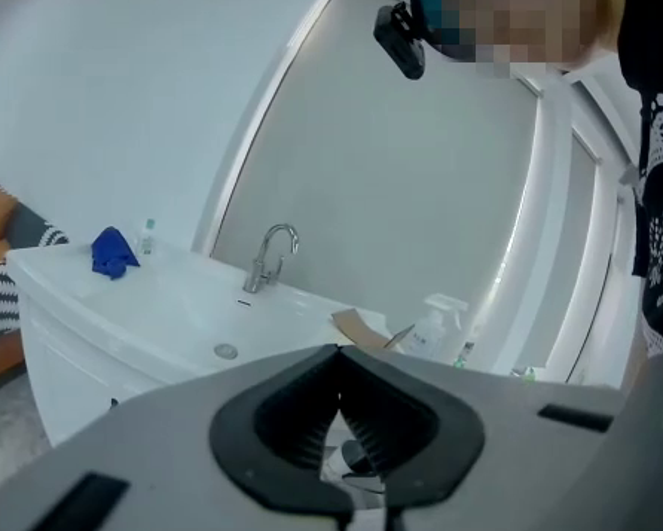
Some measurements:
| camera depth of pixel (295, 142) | 87cm. |
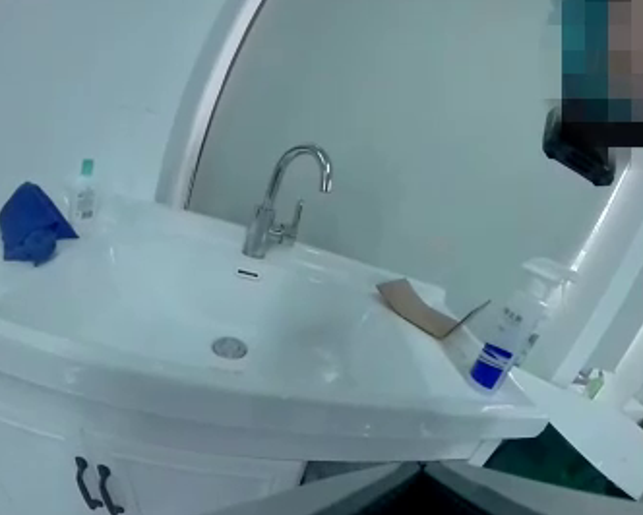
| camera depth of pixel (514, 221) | 95cm. |
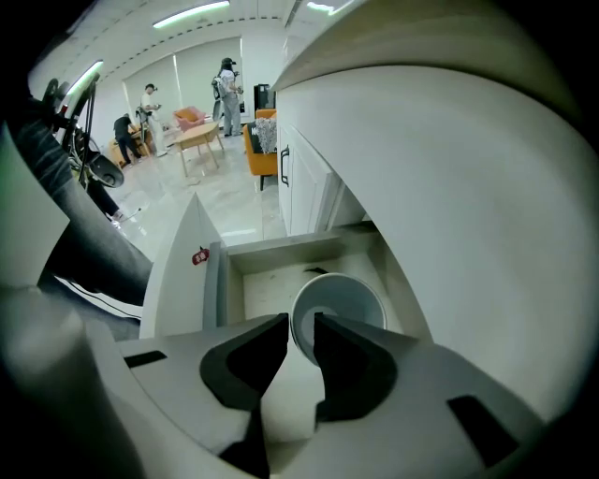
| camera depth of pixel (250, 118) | 269cm. |
